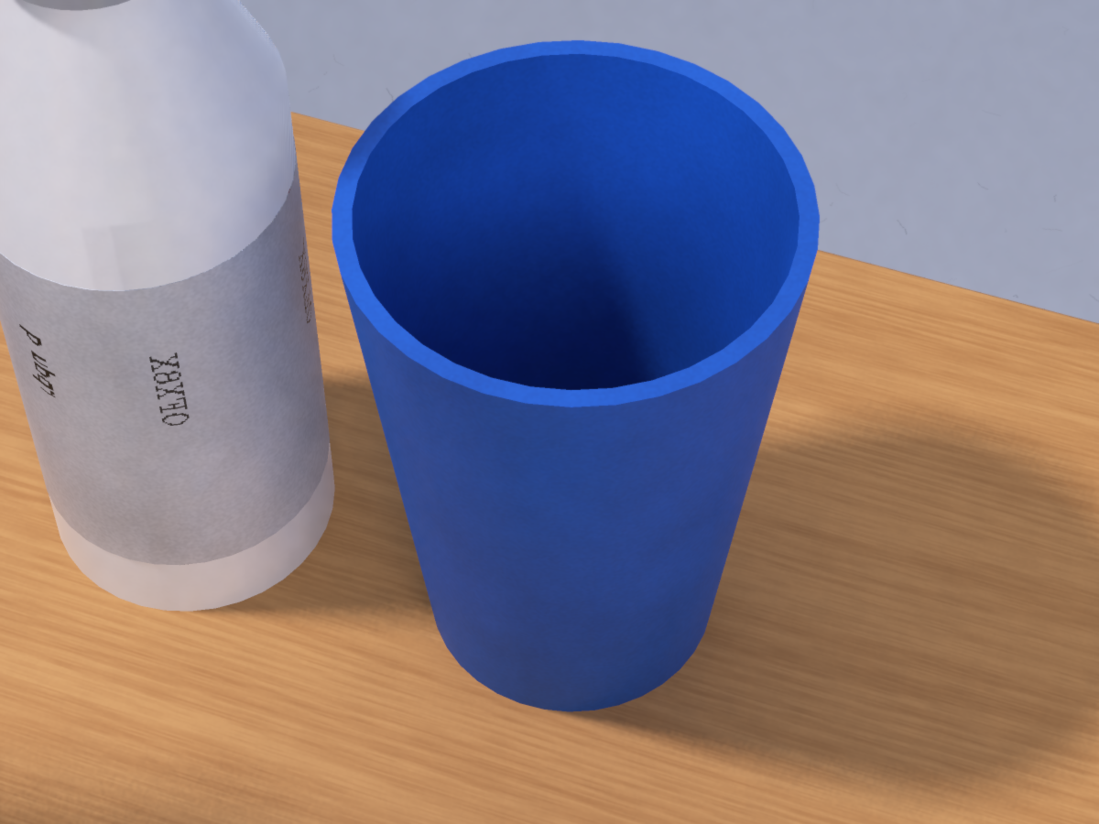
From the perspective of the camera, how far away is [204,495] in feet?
1.406

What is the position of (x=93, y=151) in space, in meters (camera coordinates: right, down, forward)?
(-0.066, -0.038, 0.366)

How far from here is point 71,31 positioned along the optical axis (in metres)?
0.357

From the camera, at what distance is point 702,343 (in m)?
0.428

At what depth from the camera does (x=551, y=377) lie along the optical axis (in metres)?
0.449

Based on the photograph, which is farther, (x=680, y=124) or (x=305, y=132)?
(x=305, y=132)

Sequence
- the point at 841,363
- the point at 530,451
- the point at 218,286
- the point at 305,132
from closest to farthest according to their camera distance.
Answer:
the point at 530,451 < the point at 218,286 < the point at 841,363 < the point at 305,132

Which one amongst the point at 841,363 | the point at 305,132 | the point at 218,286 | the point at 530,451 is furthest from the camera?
the point at 305,132

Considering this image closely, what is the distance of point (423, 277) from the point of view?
0.414 metres

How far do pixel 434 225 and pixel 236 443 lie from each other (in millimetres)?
50

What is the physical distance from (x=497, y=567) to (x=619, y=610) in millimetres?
23

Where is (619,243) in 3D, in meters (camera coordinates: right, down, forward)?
(0.012, -0.028, 0.424)

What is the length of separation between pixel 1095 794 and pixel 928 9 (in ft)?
3.593

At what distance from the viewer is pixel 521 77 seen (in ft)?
1.308

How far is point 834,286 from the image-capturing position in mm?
501

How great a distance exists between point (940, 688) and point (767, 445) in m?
0.060

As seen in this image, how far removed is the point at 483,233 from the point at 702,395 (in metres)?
0.071

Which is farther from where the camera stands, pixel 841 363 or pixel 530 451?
pixel 841 363

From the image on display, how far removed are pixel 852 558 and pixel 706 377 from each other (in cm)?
11.3

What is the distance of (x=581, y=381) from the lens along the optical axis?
0.450 m

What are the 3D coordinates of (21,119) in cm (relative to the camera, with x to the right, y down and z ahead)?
(-7.6, -4.2, 36.7)

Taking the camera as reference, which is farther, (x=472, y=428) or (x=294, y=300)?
(x=294, y=300)

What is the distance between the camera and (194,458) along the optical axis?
0.420 metres
